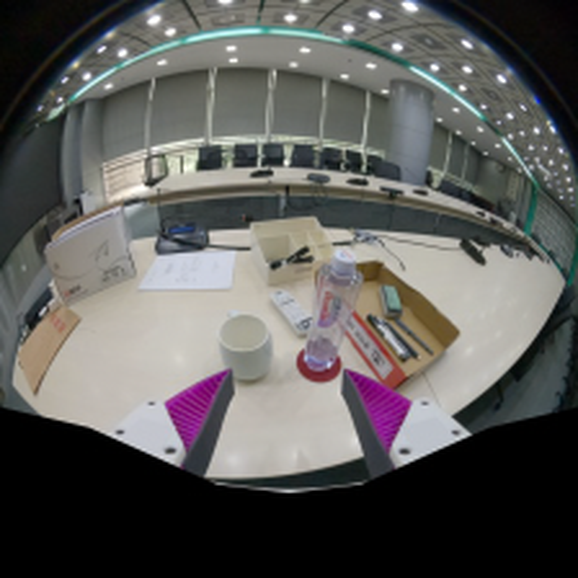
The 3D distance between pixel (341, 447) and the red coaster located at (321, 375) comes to 0.15 m.
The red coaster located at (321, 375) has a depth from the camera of 0.41 m.
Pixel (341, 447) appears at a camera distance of 0.29 m.
